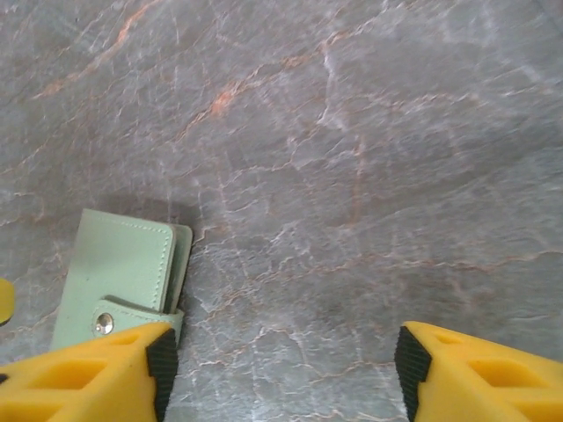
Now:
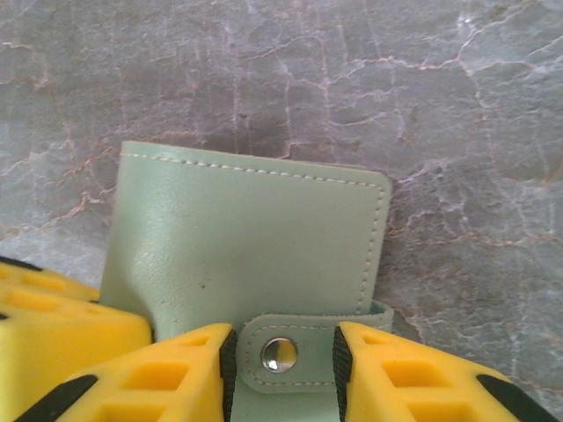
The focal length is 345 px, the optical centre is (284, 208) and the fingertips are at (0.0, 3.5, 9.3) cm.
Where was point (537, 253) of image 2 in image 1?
[355, 270]
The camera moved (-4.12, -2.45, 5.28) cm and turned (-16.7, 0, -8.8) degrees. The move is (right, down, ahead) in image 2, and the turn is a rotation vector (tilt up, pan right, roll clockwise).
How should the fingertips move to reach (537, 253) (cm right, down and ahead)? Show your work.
Match in image 1: (355, 270)
Lens distortion: small
Corrected for the turn = (355, 270) rotated by (16.7, 0, 8.8) degrees = (352, 179)
Parallax in x = 352 - 537 = -185 px
Pixels from centre = 352 - 284 = 68 px
Depth = (focal length × move right - pixels from centre × move ahead) / parallax = (345 × (-4.12) - 68 × 5.28) / (-185) = (-1421.4 - 359.04) / (-185) = -1780.44 / (-185) = 9.6 cm
Right of the camera = (x - centre x) × depth / focal length = (537 - 284) × 9.6 / 345 = 7.0 cm
Down from the camera = (y - centre y) × depth / focal length = (253 - 208) × 9.6 / 345 = 1.3 cm
Offset = (right, down, depth) - fingertips = (7.0, 1.3, 9.6) - (0.0, 3.5, 9.3) = (7.0, -2.2, 0.3) cm
Would closing now pinch that exact spot? no
